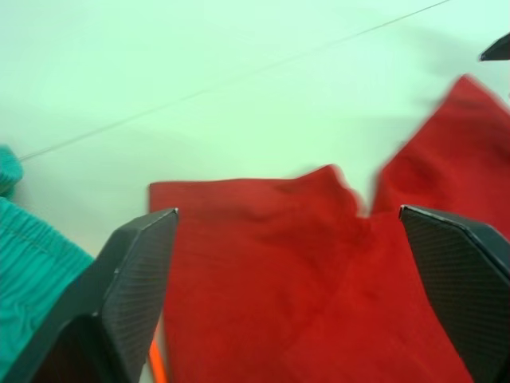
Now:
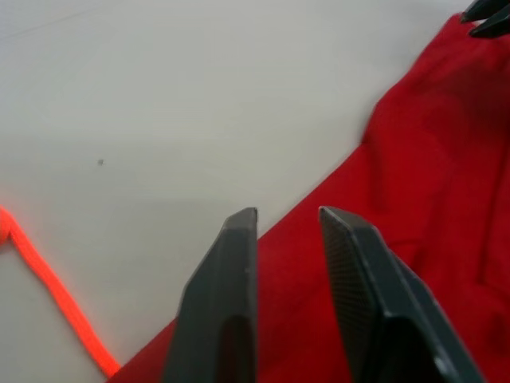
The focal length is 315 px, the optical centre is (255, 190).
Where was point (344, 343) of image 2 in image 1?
on the gripper
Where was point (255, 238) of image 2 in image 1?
on the gripper
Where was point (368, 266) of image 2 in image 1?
on the gripper
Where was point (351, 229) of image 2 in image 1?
on the gripper
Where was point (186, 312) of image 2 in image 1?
on the gripper
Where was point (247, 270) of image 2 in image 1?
on the gripper
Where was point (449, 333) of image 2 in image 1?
on the gripper
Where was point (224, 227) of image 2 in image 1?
on the gripper
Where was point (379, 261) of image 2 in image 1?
on the gripper
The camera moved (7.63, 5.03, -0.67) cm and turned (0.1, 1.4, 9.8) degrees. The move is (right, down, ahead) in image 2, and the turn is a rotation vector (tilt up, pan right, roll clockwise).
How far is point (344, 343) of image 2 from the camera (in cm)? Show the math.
Same point in image 1: it moves with the camera, so can't triangulate
Depth by eye ≈ 7.2 cm
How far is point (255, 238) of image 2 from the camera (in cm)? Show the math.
Same point in image 1: it moves with the camera, so can't triangulate
Depth by eye ≈ 7.5 cm
